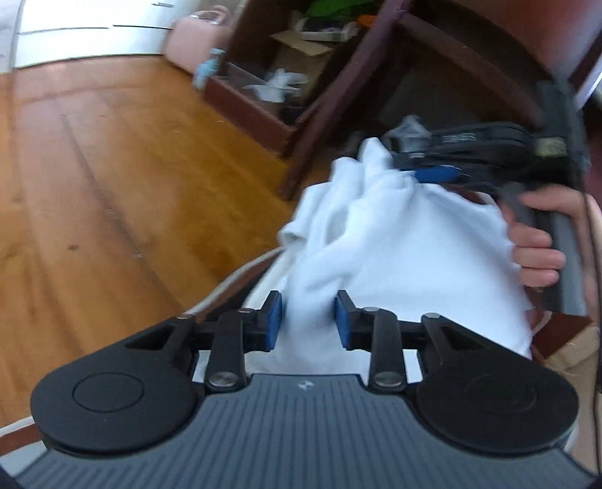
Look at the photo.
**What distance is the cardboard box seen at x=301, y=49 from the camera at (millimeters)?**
Somewhere near 703mm.

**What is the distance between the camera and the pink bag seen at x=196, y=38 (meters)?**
I'd say 0.756m.

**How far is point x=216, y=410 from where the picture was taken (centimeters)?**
Estimated at 5.2cm.

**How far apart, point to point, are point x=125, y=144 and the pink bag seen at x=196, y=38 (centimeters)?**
approx 61.6cm

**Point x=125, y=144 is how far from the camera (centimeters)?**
The depth is 44.9cm.

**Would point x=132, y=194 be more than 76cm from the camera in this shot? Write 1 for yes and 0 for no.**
0

